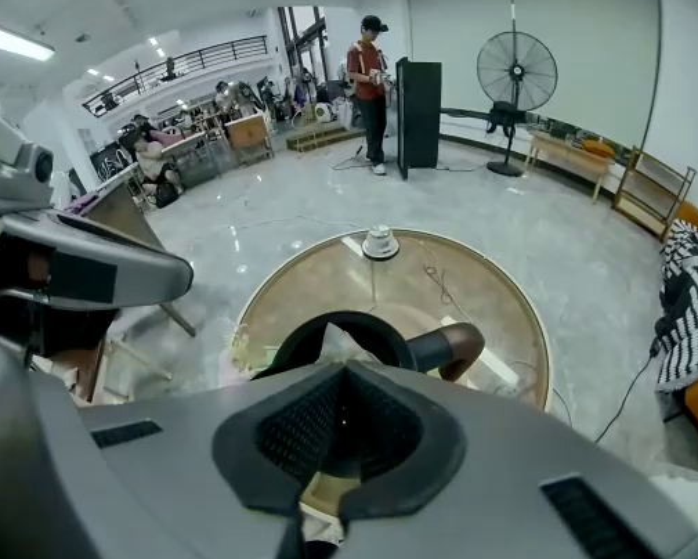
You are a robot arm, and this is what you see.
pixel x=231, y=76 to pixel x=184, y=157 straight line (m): 5.06
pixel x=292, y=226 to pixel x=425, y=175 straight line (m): 1.34
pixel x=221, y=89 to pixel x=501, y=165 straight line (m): 5.32
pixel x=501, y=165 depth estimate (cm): 176
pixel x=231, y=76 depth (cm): 428
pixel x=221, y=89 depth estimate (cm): 294
